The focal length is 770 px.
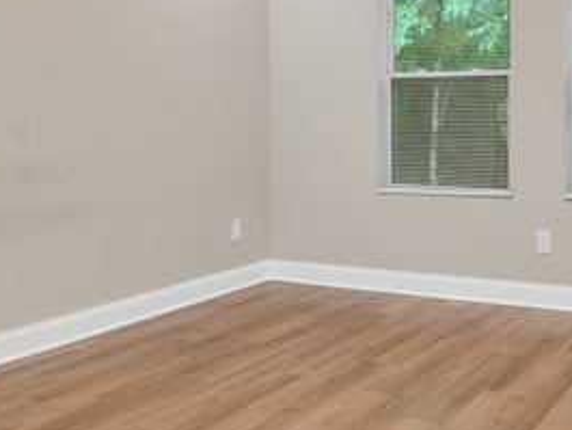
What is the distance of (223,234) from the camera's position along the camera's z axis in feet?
16.0

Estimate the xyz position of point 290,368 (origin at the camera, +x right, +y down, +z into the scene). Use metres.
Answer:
(0.03, 0.66, 3.48)

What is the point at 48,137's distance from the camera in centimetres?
385

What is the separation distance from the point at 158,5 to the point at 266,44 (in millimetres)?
959

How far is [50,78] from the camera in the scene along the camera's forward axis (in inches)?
151

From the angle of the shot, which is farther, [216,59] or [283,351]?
[216,59]

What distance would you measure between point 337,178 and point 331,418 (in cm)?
228

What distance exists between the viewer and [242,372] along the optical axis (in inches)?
136

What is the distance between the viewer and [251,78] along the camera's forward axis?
500 centimetres

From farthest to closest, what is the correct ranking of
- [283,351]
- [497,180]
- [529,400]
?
[497,180] > [283,351] > [529,400]

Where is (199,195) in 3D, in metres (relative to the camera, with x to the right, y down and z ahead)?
(-0.49, -0.12, 4.70)

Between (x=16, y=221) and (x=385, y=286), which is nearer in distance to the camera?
(x=16, y=221)

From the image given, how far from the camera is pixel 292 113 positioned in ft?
16.7

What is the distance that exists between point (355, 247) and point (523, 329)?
1373 mm

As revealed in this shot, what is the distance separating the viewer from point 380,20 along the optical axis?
4.69m

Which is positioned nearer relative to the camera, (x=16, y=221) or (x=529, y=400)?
(x=529, y=400)

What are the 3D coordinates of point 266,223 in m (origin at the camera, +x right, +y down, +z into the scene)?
(-0.11, 0.05, 5.22)

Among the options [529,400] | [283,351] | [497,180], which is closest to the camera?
[529,400]

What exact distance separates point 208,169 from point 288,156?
0.62 m

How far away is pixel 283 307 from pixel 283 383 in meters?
1.24

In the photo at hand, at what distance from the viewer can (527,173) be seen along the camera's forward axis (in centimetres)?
424

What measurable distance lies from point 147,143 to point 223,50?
2.71ft

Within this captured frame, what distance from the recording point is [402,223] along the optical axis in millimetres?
4734
